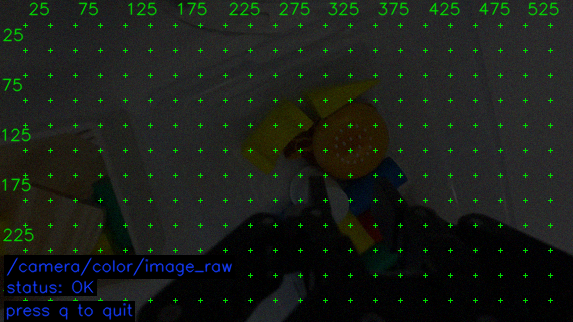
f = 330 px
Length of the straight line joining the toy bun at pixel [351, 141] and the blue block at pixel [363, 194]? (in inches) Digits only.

2.1

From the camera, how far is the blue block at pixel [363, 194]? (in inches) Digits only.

11.9

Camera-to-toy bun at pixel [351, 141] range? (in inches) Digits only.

11.2

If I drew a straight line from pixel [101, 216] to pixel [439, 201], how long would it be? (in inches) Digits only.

12.7

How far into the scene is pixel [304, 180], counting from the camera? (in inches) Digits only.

12.1

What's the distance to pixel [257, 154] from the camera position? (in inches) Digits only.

10.7

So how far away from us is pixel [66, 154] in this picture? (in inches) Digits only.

10.9

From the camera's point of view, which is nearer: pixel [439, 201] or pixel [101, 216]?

pixel [101, 216]

